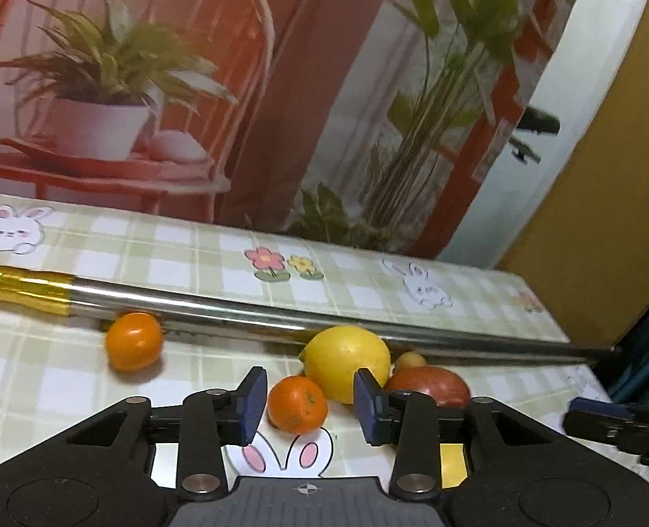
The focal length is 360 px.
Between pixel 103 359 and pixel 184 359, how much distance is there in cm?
5.6

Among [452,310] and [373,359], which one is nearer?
[373,359]

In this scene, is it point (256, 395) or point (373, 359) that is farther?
point (373, 359)

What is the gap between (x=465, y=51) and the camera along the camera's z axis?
49.9 cm

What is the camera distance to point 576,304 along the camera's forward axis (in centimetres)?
57.3

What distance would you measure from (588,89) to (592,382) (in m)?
1.14

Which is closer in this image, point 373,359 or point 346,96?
point 373,359

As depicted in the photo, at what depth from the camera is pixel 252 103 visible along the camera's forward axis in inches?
18.31

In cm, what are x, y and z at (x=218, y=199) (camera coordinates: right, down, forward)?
(-16.3, -10.1, 54.6)

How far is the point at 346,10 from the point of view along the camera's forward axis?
1.341ft

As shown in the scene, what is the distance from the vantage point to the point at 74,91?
0.35 metres

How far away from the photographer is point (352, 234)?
2.221 feet

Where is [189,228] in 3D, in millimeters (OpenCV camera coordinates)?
(-136, -37, 352)

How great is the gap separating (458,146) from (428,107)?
111mm

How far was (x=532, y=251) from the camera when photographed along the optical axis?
61.5cm

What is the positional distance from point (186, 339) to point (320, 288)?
0.489 feet

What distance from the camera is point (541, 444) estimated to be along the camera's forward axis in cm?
6.5

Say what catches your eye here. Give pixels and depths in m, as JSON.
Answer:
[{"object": "bench", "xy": [71, 375], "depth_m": 0.179}]
